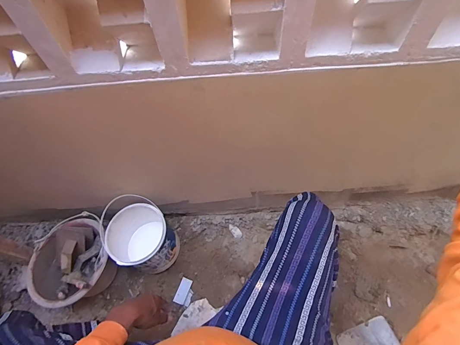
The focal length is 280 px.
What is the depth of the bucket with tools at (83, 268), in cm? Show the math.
Edge pixels: (29, 294), (113, 261)
Real size ≈ 29.1 cm
Apparent size = √((113 − 29)² + (294 − 261)²) = 90 px
Depth = focal length × real size / apparent size = 280 × 29.1 / 90 = 90.5 cm
